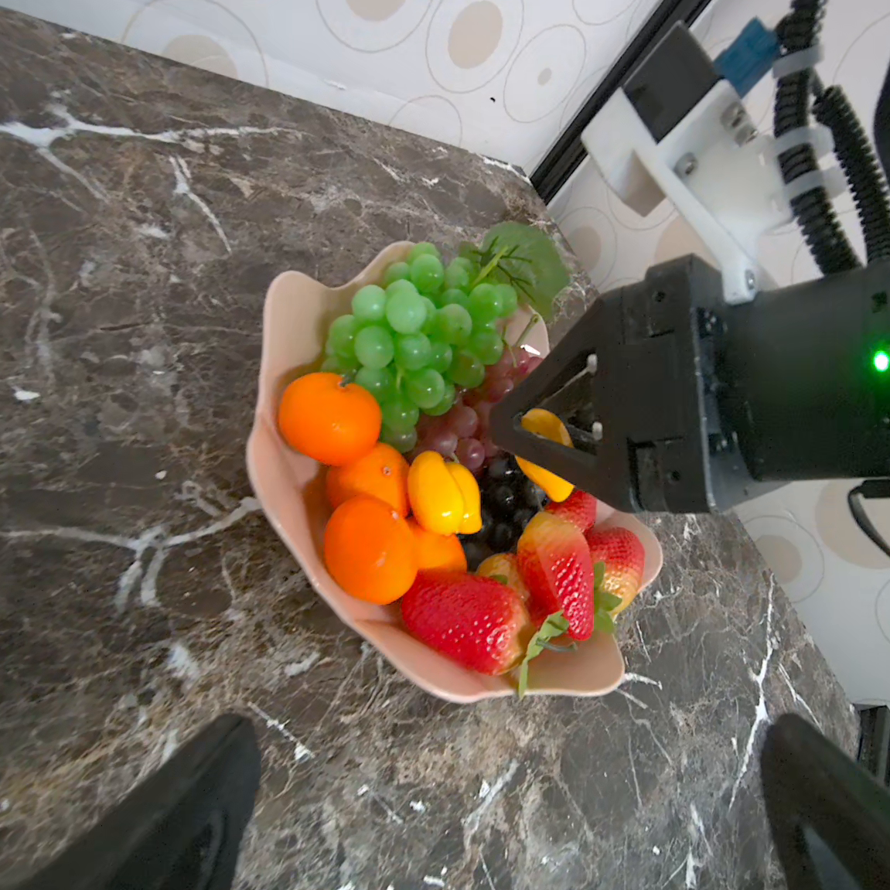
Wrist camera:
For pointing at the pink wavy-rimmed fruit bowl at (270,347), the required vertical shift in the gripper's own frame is up.
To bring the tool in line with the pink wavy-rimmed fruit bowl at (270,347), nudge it left.
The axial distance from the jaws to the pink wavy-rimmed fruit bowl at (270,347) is 162 mm.
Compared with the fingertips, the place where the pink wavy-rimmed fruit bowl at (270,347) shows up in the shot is higher.
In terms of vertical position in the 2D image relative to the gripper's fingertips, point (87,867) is further down.
